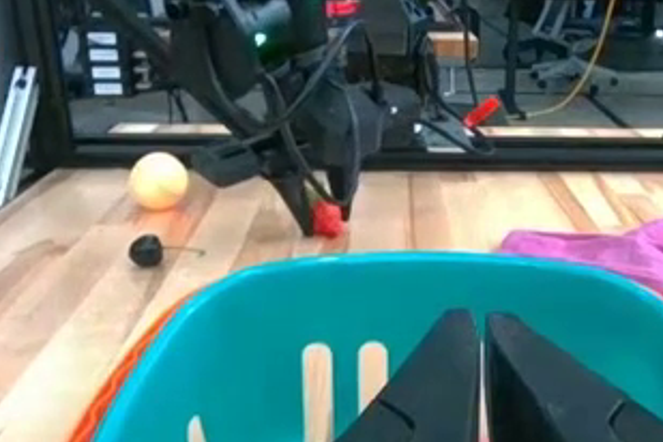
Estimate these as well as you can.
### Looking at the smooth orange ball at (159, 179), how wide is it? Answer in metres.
0.050 metres

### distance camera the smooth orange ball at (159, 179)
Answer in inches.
24.8 inches

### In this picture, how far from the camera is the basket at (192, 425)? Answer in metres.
0.292 metres

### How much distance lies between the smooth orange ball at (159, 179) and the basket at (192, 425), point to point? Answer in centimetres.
38.7 centimetres

